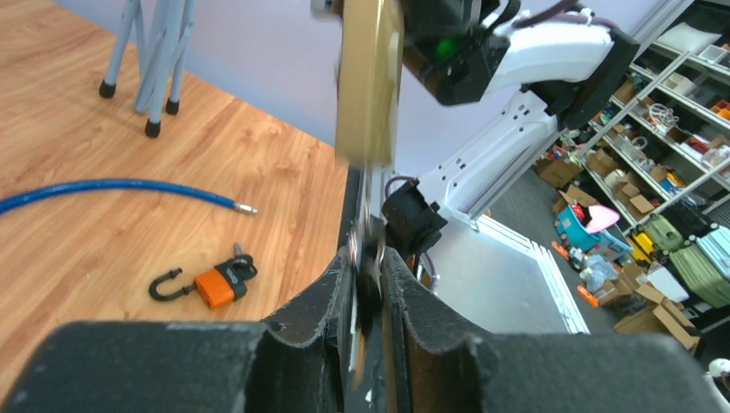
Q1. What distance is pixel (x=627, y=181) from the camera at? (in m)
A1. Looks like 4.140 meters.

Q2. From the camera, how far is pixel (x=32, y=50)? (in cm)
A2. The depth is 53.9 centimeters.

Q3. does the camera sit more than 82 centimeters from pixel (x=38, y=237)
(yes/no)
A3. no

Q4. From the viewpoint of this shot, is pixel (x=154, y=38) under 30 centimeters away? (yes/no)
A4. no

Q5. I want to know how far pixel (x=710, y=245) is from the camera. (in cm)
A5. The depth is 325.6 centimeters.

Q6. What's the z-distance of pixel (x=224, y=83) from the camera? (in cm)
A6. 74.9 centimeters or so.

